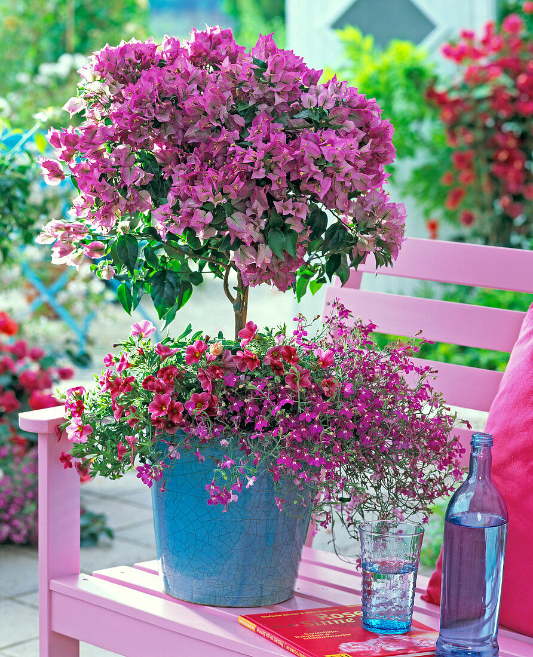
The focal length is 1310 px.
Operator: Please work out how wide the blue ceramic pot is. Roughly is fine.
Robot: around 23 cm
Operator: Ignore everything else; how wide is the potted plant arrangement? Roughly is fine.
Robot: around 46 cm
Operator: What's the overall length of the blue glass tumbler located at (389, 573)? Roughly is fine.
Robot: around 15 cm
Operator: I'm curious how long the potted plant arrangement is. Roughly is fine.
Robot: around 74 cm
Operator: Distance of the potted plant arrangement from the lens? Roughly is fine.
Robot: around 166 cm
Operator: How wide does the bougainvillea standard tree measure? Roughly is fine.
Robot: around 47 cm
